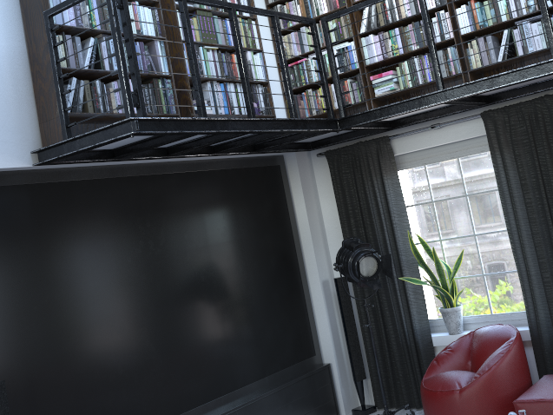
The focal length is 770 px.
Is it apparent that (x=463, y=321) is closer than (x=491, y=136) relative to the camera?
No

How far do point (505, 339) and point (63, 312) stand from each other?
3.24m

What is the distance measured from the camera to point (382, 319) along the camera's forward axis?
6.98 metres

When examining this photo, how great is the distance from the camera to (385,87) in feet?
21.6

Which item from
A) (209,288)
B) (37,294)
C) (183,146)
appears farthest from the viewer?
(209,288)

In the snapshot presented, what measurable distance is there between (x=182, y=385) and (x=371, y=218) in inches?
90.4

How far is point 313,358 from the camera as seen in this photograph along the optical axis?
23.3 ft

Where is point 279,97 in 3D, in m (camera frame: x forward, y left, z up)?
(7.14, -0.02, 1.03)

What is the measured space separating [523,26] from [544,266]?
186 centimetres

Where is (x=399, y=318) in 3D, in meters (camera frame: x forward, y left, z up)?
(6.85, -1.07, -0.96)

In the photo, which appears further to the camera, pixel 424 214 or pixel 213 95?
pixel 424 214

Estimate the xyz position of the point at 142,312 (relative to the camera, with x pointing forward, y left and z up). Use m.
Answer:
(5.56, 0.96, -0.74)

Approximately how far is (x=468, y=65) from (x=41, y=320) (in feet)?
12.3

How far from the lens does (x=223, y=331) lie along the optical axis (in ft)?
20.3

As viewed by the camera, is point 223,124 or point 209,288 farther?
point 209,288

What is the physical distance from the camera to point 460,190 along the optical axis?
670cm

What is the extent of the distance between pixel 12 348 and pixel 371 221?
341 centimetres

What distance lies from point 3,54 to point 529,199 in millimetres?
4032

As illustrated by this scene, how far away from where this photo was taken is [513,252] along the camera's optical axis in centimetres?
627

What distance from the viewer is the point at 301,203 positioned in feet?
23.7

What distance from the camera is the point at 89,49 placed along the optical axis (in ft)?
16.5

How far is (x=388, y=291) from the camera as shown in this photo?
695 cm

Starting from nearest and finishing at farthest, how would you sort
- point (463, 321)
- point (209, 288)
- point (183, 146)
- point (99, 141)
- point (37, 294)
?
point (99, 141) < point (37, 294) < point (183, 146) < point (209, 288) < point (463, 321)
